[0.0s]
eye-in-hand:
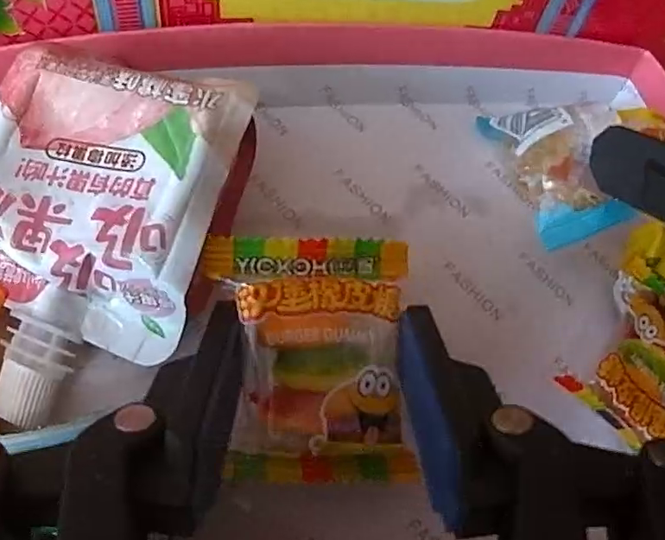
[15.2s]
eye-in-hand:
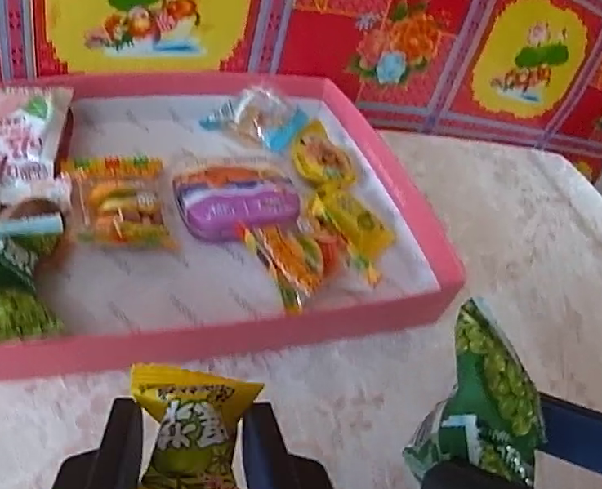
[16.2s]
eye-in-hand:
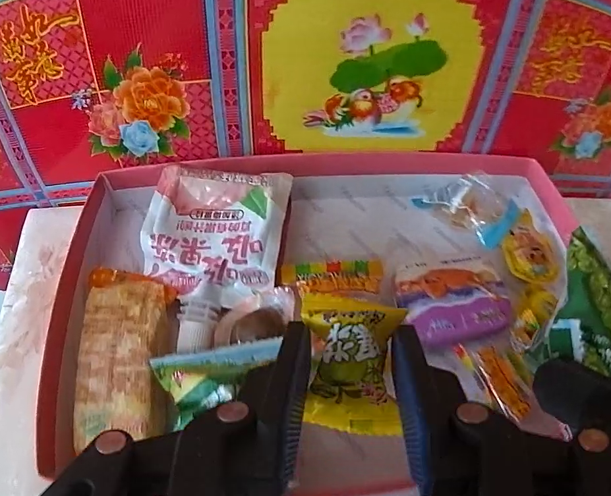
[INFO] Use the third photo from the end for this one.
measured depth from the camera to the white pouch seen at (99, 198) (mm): 114
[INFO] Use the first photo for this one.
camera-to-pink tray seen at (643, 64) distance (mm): 169
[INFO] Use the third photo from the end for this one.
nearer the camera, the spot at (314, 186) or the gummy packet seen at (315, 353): gummy packet seen at (315, 353)
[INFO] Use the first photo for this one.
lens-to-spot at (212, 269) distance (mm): 121
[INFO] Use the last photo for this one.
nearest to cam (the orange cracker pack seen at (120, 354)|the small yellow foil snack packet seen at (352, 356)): small yellow foil snack packet
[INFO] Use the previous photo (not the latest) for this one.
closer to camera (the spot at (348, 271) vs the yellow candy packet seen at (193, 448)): yellow candy packet seen at (193, 448)
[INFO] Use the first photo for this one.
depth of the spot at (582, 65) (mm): 173
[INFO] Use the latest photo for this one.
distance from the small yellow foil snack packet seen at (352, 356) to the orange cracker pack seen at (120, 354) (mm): 108
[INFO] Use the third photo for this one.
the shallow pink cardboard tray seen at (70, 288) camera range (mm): 177
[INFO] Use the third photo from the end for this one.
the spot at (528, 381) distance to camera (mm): 142
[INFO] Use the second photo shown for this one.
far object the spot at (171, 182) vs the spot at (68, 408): spot at (171, 182)
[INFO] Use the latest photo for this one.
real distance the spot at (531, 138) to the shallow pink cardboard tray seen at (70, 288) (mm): 282
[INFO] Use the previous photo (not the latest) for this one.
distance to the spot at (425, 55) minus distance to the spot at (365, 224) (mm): 81
